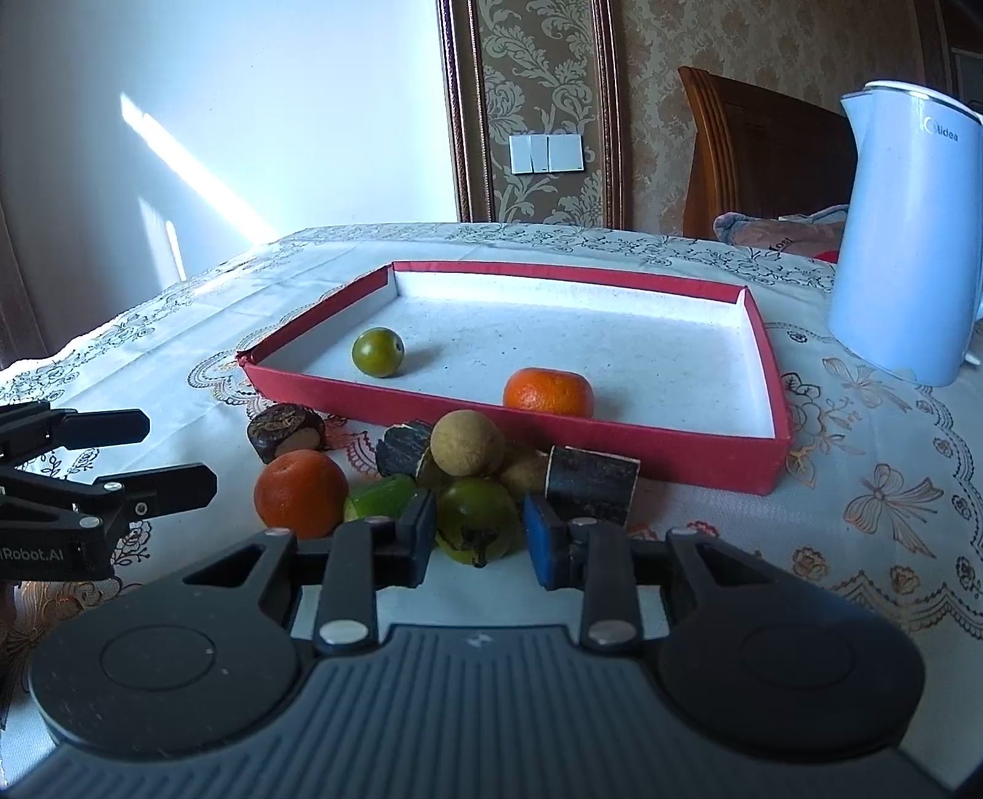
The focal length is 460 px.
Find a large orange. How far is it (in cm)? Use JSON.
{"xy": [530, 389], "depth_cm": 21.8}
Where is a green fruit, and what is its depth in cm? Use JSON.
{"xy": [376, 351], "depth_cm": 29.0}
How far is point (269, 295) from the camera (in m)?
0.499
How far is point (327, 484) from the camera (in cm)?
18.7
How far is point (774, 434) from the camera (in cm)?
18.9
